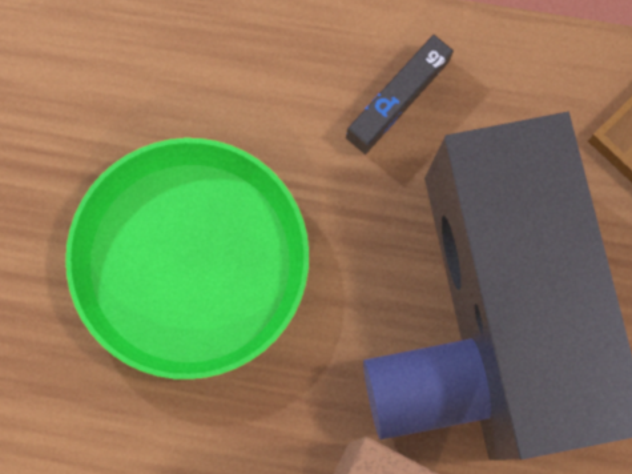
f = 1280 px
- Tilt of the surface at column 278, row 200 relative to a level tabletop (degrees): 68°
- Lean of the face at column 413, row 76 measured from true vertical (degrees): 90°
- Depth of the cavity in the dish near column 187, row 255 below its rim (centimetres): 1.5 centimeters
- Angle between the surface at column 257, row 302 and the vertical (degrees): 90°
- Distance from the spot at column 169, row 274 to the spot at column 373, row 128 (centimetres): 10.1 centimeters
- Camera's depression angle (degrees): 80°
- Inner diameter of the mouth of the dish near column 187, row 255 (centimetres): 9.2 centimeters
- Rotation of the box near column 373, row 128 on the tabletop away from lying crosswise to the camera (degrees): 49°
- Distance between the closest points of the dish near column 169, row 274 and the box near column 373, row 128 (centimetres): 3.4 centimeters
